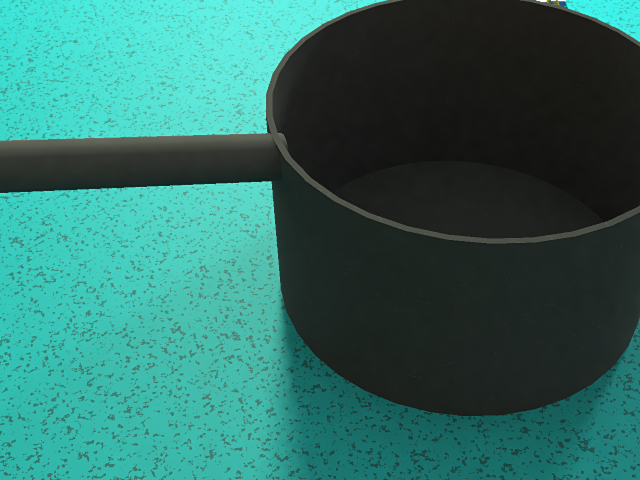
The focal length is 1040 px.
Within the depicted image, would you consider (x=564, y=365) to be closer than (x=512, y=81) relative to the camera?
Yes

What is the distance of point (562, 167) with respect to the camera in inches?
23.78

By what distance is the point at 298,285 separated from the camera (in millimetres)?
506

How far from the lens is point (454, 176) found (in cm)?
62.3

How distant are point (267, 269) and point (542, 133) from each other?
0.583ft

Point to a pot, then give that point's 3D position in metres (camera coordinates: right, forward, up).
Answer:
(439, 160), at (0.073, 0.633, 0.048)

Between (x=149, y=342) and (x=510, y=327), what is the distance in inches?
7.43

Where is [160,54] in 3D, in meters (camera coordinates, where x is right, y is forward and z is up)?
(-0.112, 0.731, 0.130)

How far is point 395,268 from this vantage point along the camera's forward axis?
0.440m

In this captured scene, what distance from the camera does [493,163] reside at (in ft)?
2.063

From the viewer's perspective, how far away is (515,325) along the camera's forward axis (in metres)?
0.451

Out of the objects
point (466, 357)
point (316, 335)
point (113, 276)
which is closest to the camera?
point (466, 357)

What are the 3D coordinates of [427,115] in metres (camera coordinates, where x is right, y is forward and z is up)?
(0.063, 0.611, 0.073)

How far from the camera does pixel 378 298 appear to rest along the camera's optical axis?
458mm

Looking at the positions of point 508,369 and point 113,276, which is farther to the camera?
point 113,276

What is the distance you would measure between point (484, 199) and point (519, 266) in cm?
18.5

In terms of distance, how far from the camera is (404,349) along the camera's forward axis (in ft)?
1.551

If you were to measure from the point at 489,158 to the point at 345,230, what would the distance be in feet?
0.691
